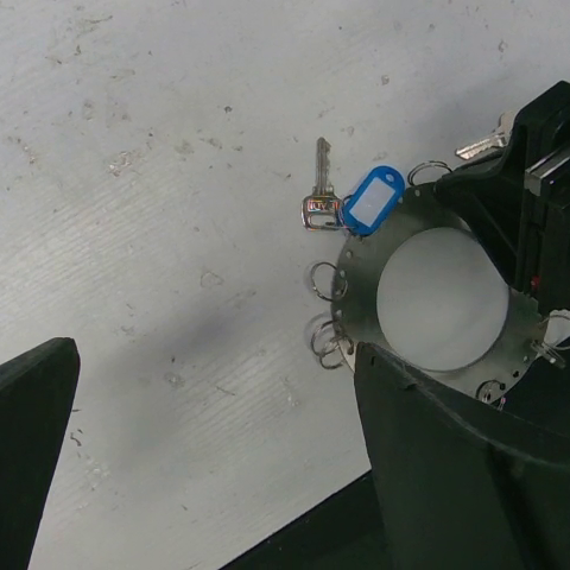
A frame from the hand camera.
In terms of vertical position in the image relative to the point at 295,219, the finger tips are further down.
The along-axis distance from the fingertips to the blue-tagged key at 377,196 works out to 14.8 cm.
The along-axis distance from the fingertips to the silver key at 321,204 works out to 14.4 cm.
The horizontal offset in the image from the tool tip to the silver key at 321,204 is 5.4 cm right.
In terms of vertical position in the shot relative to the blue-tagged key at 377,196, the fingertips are further down.
